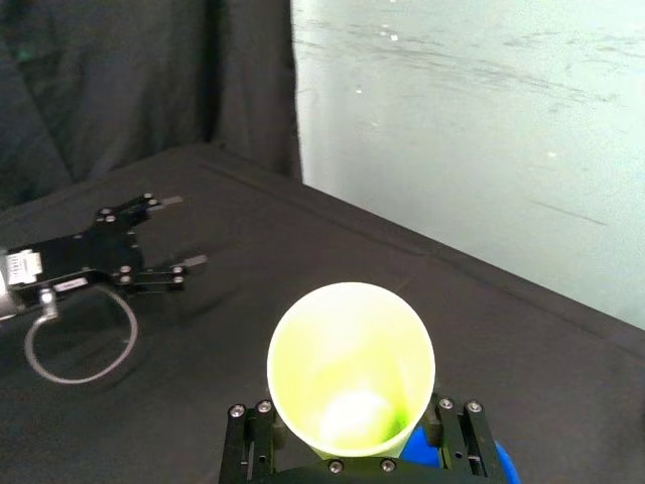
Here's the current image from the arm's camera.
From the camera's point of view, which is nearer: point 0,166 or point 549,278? point 0,166
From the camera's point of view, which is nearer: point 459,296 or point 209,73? point 459,296
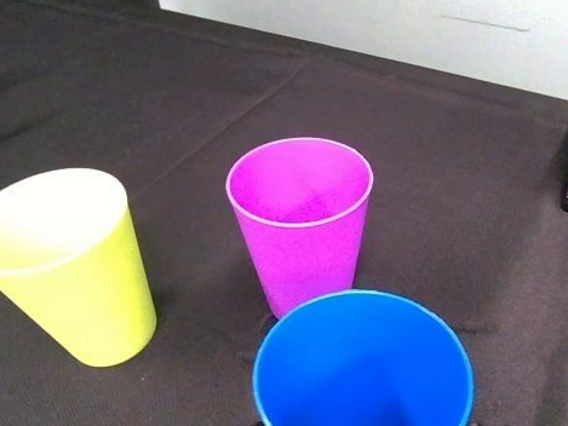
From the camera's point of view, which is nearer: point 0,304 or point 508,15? point 0,304
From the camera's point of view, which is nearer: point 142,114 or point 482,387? point 482,387
